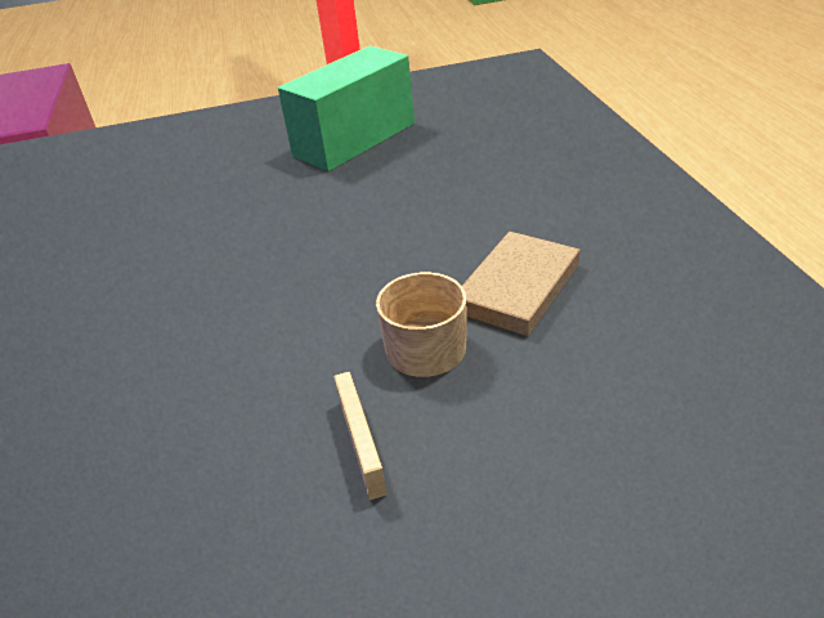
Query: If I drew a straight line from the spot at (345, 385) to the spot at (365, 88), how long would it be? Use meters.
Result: 0.32 m
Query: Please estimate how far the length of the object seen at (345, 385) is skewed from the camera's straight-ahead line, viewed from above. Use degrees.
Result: 13 degrees
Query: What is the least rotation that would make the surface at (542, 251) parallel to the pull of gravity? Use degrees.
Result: 90 degrees
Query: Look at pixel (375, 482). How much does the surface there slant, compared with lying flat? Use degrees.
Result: 90 degrees
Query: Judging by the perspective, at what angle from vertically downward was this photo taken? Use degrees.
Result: 50 degrees
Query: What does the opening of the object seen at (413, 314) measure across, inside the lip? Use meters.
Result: 0.05 m
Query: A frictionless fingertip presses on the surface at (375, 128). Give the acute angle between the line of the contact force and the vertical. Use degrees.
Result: 90 degrees
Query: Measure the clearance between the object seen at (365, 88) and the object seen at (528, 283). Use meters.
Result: 0.19 m
